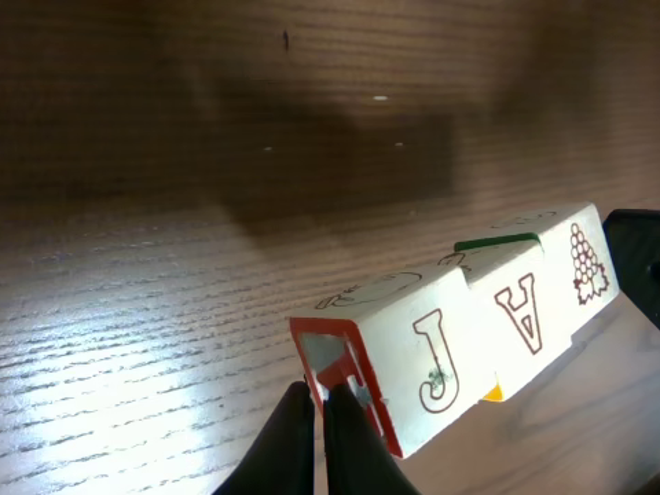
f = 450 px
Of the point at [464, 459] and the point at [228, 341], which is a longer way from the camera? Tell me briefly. The point at [464, 459] is more distant.
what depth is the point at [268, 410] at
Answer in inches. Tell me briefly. The camera is 6.2 in from the point at [268, 410].
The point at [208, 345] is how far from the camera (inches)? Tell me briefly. I'd estimate 5.5 in.
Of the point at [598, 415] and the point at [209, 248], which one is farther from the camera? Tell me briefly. I'd go with the point at [598, 415].
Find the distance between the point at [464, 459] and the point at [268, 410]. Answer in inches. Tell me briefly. It's about 5.0 in.
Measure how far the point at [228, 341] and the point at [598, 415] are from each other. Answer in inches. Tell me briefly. 10.9 in or so.
